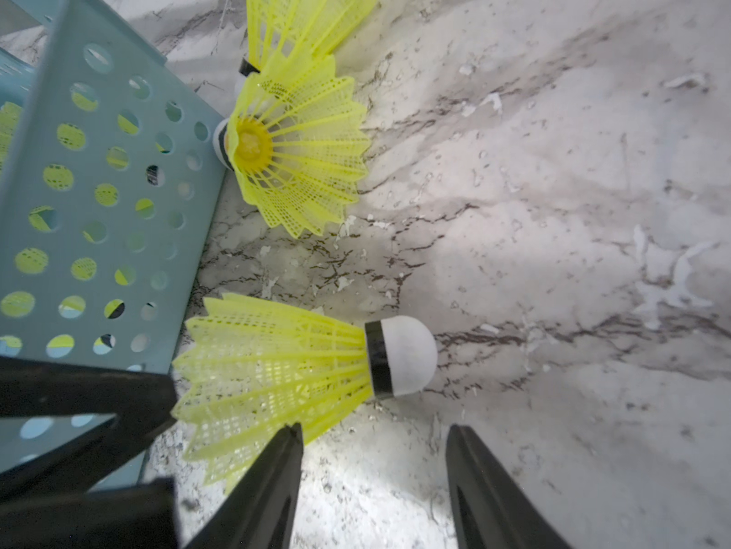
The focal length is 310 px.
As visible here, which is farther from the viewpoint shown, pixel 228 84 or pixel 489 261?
pixel 228 84

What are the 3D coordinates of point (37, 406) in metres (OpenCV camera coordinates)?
(-0.091, 0.034, 0.085)

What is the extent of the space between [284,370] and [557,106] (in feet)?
0.444

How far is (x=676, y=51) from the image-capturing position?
0.106 m

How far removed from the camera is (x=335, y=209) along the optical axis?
0.476 ft

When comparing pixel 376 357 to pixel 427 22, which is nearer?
pixel 376 357

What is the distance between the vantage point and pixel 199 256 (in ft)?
0.555

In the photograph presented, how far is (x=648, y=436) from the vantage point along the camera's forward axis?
9.3cm

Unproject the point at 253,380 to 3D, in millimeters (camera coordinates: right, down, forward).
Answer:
(-36, 31, 98)

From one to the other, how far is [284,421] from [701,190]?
0.149 m

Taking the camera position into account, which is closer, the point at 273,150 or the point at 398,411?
the point at 398,411

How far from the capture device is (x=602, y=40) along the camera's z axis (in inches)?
4.54

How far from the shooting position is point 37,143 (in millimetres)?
103

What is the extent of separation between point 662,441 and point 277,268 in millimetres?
156

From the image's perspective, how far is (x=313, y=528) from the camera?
0.421ft

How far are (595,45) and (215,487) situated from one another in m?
0.241

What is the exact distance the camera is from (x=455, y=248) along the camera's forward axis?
124 millimetres

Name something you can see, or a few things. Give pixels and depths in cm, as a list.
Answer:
- light blue storage box (82,205): 11.6 cm
- neon yellow shuttlecock (277,366): 9.9 cm
